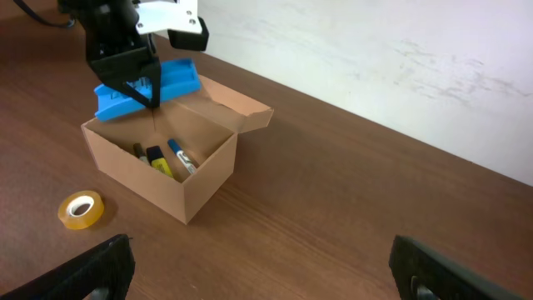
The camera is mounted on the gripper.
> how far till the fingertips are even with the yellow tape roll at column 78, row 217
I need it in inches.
9.2
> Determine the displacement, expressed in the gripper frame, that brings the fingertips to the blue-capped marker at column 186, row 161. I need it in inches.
left 5.7; down 6.0; forward 14.4
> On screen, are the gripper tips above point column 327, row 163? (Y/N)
N
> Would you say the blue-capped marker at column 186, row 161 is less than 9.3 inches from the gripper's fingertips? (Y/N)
N
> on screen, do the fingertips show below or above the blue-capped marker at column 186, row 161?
below
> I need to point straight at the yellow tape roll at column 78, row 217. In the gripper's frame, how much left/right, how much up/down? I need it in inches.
left 10.5; down 7.0
